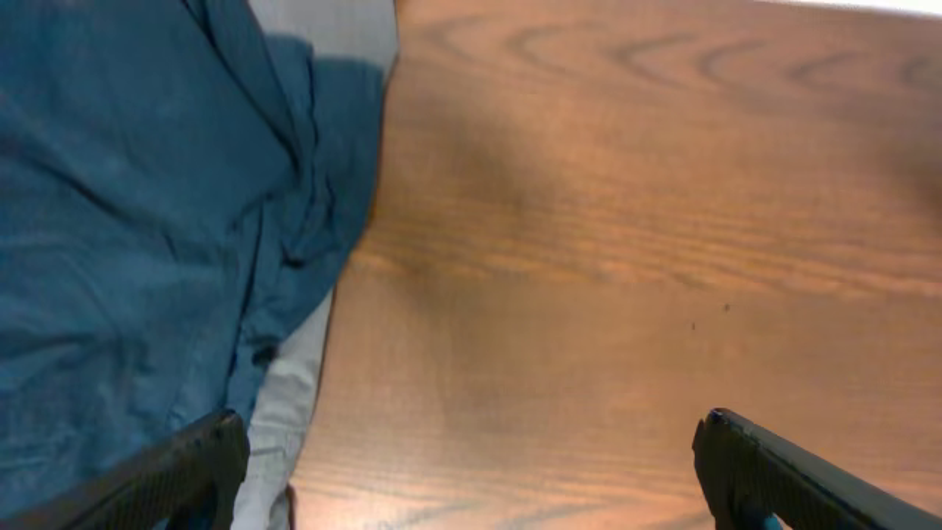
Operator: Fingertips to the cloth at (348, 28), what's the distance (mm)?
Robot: 445 millimeters
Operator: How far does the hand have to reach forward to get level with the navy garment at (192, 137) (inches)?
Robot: 12.1 inches
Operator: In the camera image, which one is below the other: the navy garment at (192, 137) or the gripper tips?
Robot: the gripper tips
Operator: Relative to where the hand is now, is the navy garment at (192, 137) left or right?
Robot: left
